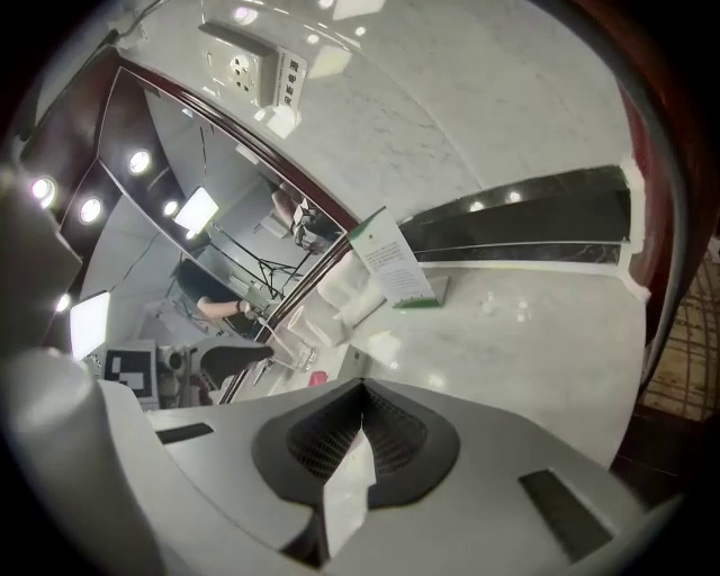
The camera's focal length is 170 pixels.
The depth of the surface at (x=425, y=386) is 6 inches.
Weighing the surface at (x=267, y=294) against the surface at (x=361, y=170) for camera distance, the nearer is the surface at (x=361, y=170).
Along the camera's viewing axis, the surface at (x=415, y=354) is 8 inches out.
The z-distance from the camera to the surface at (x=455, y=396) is 5 inches.
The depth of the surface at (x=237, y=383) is 17 inches.
